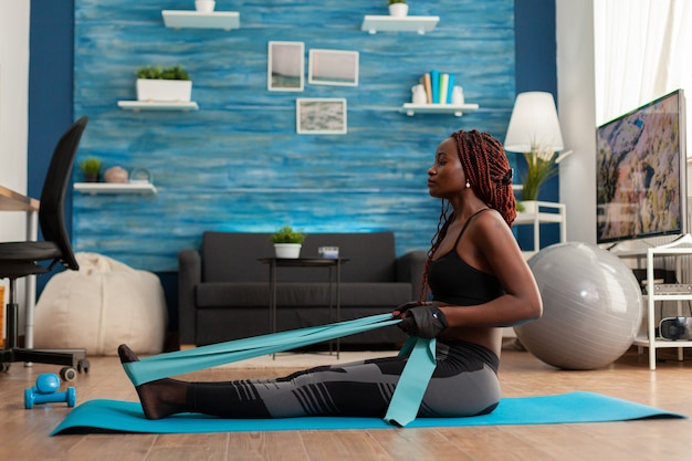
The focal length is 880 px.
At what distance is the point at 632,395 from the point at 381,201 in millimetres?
3496

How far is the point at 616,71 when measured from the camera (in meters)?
5.79

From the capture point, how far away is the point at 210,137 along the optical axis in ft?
21.2

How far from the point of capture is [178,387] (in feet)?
7.69

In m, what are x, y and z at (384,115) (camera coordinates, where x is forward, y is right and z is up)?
(6.60, 0.29, 0.86)

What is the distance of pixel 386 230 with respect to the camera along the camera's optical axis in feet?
21.5

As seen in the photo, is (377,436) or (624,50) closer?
(377,436)

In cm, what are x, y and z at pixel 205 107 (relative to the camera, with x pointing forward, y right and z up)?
(648, -103, 90)

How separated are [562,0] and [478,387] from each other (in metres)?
4.95

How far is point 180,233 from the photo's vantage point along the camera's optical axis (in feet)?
21.0

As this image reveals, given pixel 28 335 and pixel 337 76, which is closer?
pixel 28 335

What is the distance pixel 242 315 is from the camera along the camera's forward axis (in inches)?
220

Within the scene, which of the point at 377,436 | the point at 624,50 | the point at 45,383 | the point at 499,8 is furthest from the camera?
the point at 499,8

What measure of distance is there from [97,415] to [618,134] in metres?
3.68

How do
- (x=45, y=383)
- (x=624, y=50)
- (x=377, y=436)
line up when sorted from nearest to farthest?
(x=377, y=436), (x=45, y=383), (x=624, y=50)

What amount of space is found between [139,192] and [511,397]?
398 cm

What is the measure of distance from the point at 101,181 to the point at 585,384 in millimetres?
3932

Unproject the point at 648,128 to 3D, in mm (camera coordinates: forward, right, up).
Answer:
(4762, 1630, 548)

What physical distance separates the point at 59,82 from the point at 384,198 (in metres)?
2.52

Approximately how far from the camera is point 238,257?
20.3 ft

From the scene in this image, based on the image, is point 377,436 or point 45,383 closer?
point 377,436

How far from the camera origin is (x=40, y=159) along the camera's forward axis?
633 centimetres

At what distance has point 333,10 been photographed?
6.59m
